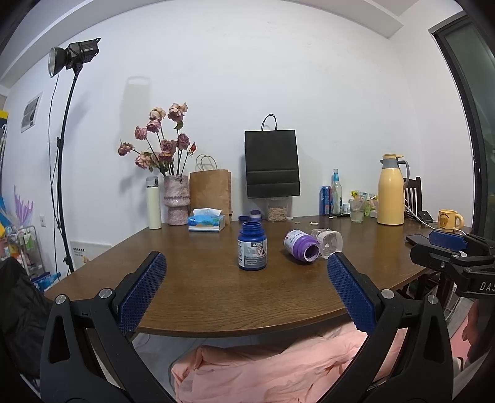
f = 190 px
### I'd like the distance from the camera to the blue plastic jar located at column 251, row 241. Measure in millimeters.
Roughly 380 millimeters

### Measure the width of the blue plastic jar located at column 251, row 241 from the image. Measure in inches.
Roughly 2.4 inches

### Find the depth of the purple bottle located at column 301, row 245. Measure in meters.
Roughly 0.397 meters

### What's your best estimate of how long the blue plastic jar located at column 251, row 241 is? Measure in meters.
Roughly 0.106 meters

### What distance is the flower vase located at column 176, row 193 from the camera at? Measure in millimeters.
Roughly 841 millimeters

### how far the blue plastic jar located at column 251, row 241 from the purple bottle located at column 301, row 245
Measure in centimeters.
Roughly 11.3 centimeters

